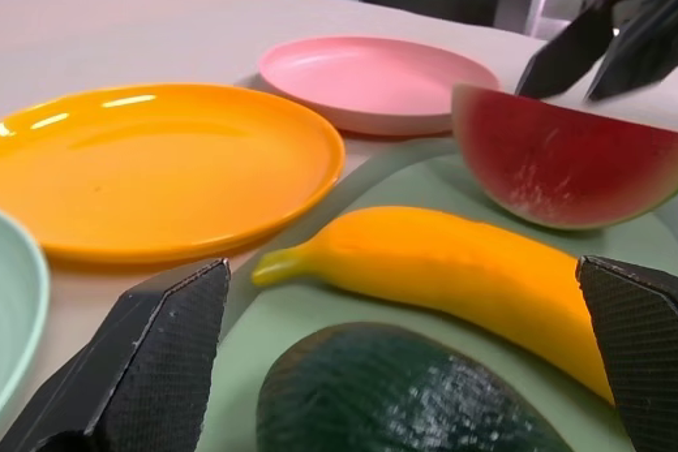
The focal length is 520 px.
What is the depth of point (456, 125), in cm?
29.1
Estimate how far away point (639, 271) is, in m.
0.086
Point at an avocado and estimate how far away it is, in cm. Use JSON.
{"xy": [430, 442], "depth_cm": 10.3}
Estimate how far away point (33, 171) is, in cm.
27.0
